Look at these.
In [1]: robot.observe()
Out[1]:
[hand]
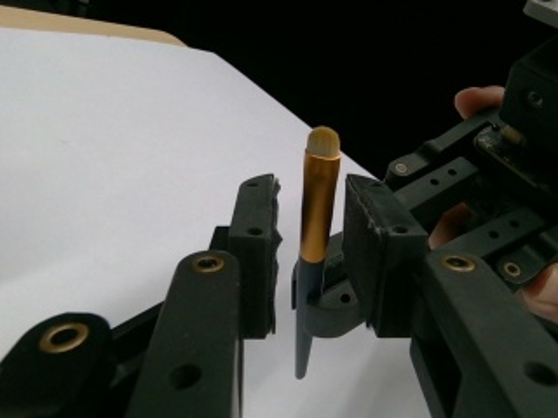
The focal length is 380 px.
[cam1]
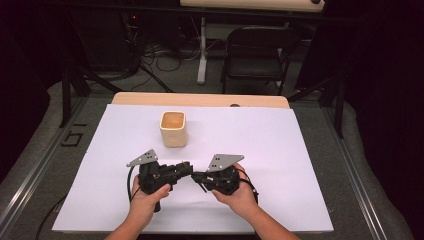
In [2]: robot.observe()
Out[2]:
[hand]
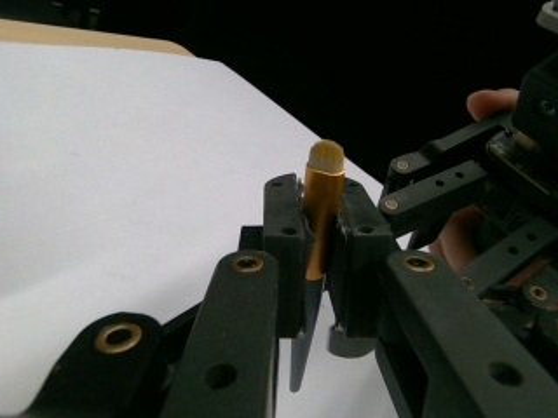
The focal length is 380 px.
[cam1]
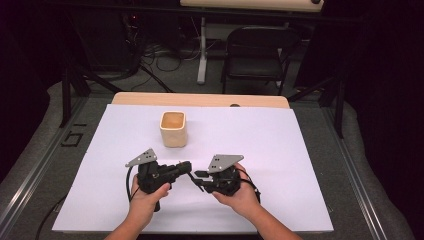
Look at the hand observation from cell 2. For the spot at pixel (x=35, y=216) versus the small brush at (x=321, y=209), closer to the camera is the small brush at (x=321, y=209).
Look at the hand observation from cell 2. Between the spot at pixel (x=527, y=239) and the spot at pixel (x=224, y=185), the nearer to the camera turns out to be the spot at pixel (x=527, y=239).
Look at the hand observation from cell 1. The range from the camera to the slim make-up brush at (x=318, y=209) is 0.088 m.
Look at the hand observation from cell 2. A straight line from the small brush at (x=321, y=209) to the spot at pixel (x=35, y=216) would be 0.208 m long.
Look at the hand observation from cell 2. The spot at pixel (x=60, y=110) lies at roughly 0.323 m from the camera.
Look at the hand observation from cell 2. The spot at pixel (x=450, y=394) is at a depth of 0.052 m.
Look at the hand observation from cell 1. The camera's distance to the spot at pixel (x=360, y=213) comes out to 0.090 m.
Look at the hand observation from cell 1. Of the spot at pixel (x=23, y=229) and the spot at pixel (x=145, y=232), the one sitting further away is the spot at pixel (x=145, y=232).
